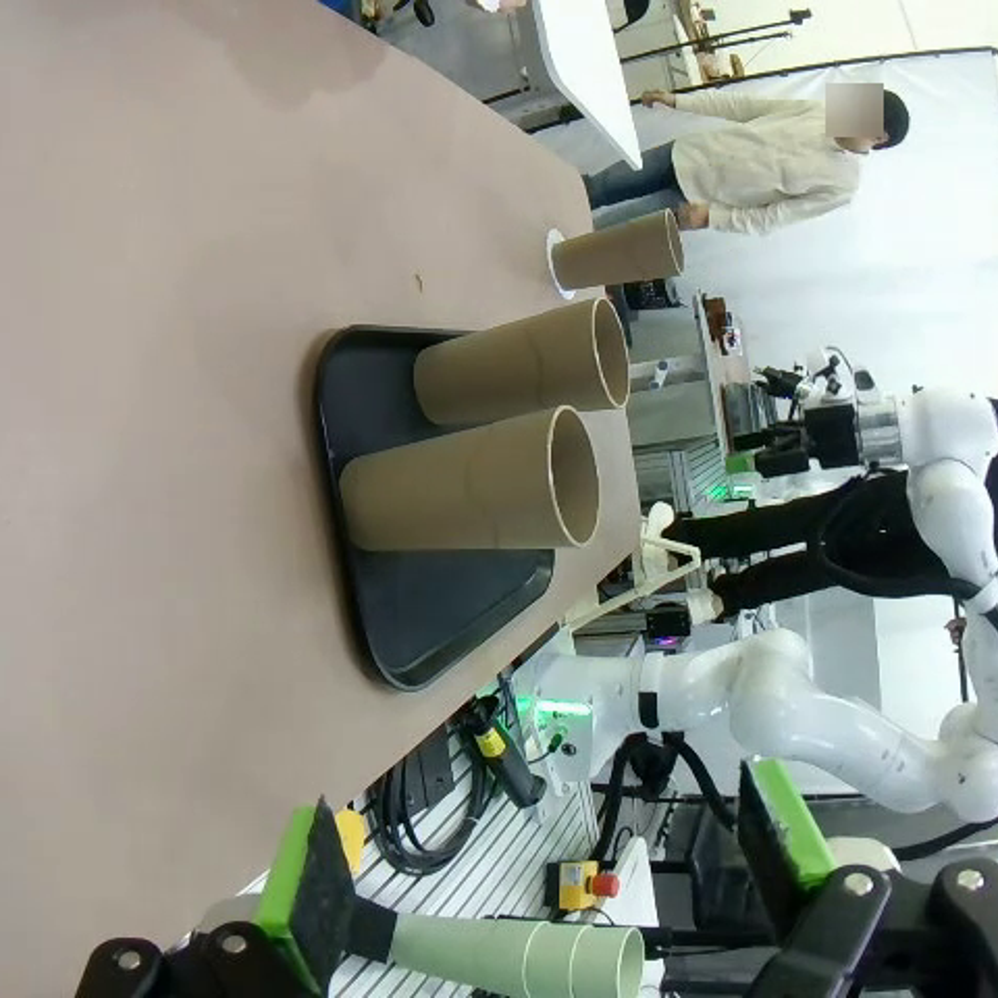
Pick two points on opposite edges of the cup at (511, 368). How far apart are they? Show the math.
Actual size ≈ 16.6 cm
Edges: (414, 385), (625, 350)
Apparent size = √((625 − 414)² + (385 − 350)²) = 214 px
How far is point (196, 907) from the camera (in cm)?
31.4
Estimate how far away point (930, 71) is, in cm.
235.8
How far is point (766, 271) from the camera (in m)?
2.92
